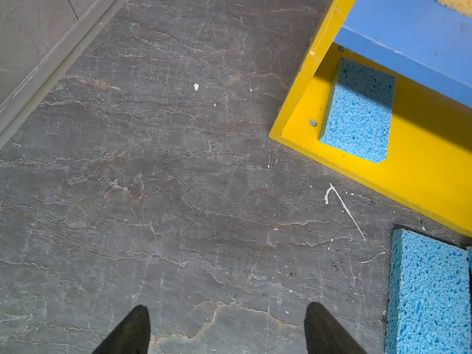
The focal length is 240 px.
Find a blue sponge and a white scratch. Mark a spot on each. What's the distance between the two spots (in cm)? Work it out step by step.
Blue sponge: pixel (358, 120), depth ≈ 27.9 cm
White scratch: pixel (330, 188), depth ≈ 27.7 cm
Difference in the image plane ≈ 8.3 cm
Depth difference = 27.9 - 27.7 = 0.2 cm
Distance = sqrt(difference in the image plane^2 + depth difference^2) = sqrt(8.3^2 + 0.2^2) = 8.3 cm
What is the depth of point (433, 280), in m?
0.241
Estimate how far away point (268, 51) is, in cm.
33.2
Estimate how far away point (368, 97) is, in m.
0.290
